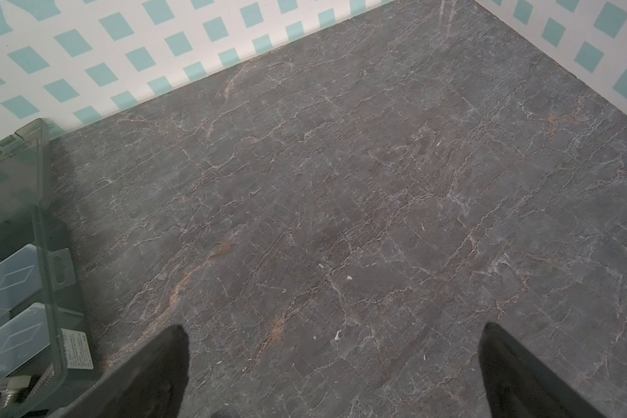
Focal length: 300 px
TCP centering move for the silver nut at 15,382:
26.9 cm left, 17.9 cm down
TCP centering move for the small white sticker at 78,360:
21.3 cm left, 15.9 cm down
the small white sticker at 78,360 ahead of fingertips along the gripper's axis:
10.2 cm
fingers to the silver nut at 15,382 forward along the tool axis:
9.6 cm
